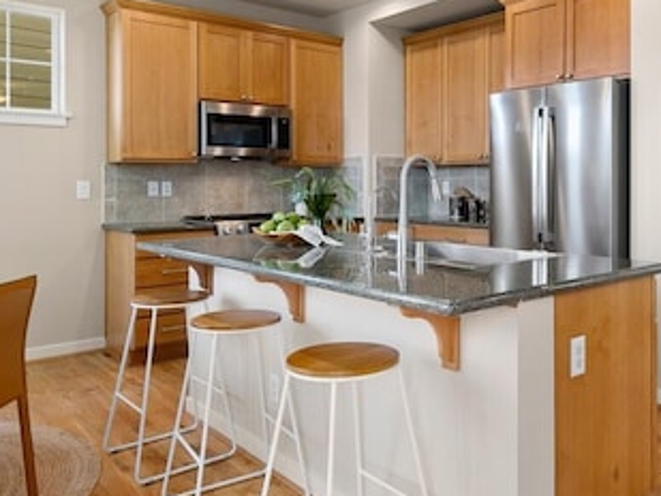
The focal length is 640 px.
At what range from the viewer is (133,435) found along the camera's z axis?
3.42 metres

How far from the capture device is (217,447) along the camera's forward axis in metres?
3.21

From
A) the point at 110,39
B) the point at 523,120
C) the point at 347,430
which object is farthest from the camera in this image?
the point at 110,39

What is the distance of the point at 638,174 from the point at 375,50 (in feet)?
9.36

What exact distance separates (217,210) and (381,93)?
170 cm

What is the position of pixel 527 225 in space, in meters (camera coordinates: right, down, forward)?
(1.20, -0.14, 3.77)

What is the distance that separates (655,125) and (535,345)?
2101 mm

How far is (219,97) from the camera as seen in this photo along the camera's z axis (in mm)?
5110

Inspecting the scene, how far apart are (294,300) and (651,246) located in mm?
1977

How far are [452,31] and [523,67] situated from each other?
1.17m

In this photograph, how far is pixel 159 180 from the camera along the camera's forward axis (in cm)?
523

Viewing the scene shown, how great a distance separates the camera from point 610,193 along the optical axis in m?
3.29

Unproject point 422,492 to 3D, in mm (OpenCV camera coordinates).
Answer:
(286, 721, 1983)

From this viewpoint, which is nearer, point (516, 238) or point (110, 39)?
point (516, 238)

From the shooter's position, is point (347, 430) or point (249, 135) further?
point (249, 135)

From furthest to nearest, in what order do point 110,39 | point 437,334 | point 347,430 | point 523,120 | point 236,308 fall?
point 110,39 → point 523,120 → point 236,308 → point 347,430 → point 437,334

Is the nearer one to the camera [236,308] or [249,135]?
[236,308]

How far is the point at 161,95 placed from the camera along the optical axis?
4855 millimetres

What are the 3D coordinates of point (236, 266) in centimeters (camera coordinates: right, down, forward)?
(-32, 6, 243)

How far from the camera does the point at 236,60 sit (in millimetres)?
5169

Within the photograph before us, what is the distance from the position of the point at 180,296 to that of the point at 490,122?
220 centimetres

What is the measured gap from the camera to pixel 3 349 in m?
2.59

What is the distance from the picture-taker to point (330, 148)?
574 centimetres
